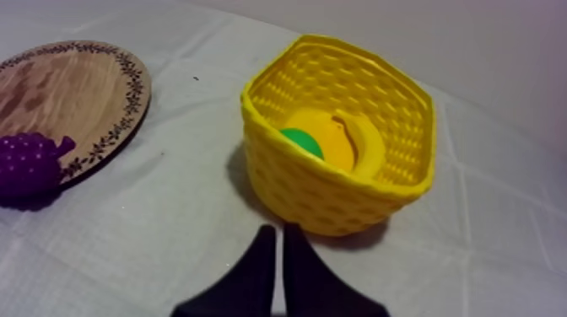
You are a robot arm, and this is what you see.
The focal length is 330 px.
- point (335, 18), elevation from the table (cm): 5.1
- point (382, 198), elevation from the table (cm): 9.5
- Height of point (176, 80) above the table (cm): 0.0
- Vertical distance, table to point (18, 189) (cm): 3.5
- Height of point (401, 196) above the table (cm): 10.1
